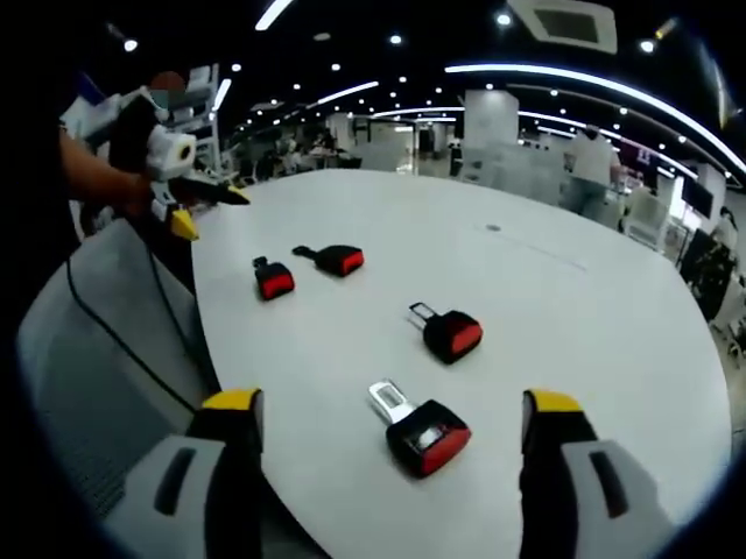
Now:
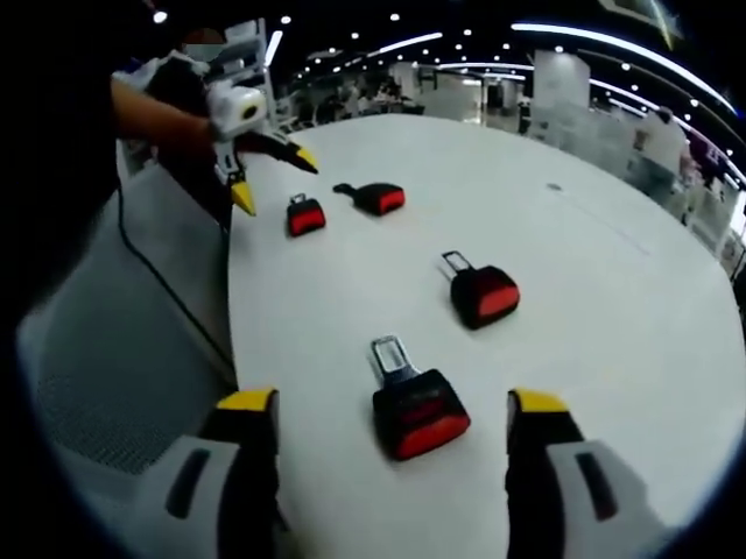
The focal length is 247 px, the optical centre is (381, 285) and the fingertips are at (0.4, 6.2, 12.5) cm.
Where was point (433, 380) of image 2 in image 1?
[433, 408]
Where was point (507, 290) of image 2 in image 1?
[472, 328]
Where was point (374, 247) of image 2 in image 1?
[343, 307]
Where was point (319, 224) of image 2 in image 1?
[289, 287]
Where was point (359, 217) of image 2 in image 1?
[323, 278]
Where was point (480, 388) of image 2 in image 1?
[470, 412]
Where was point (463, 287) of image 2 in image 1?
[433, 331]
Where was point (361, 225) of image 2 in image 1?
[327, 286]
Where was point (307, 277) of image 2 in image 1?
[289, 339]
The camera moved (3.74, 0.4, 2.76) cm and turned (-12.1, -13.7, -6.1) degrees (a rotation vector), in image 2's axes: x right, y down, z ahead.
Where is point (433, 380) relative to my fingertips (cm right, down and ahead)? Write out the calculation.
In image 1: (433, 408)
Lens distortion: small
Corrected for the turn = (433, 408) rotated by (12.1, 13.7, 6.1) degrees = (481, 362)
Parallax in x = 481 − 433 = 48 px
Pixels from centre = 481 − 381 = 100 px
Depth = (focal length × move right − pixels from centre × move ahead) ÷ parallax = (247 × 3.74 − 100 × 2.76) ÷ 48 = (923.78 − 276) ÷ 48 = 647.78 ÷ 48 = 13.5 cm
Right of the camera ≈ 3.1 cm
Down from the camera ≈ 5.6 cm
From the fingertips = (right, down, depth) − fingertips = (3.1, 5.6, 13.5) − (0.4, 6.2, 12.5) = (2.7, -0.6, 1.0) cm
Between the fingers? maybe
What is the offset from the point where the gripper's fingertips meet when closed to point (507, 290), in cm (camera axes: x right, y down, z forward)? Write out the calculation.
In image 1: (472, 328)
Lens distortion: too large to triangulate
Depth by eye ≈ 17.6 cm
Right of the camera ≈ 10.0 cm
Down from the camera ≈ 0.4 cm
From the fingertips = (right, down, depth) − fingertips = (10.0, 0.4, 17.6) − (0.4, 6.2, 12.5) = (9.6, -5.8, 5.1) cm
Between the fingers? no
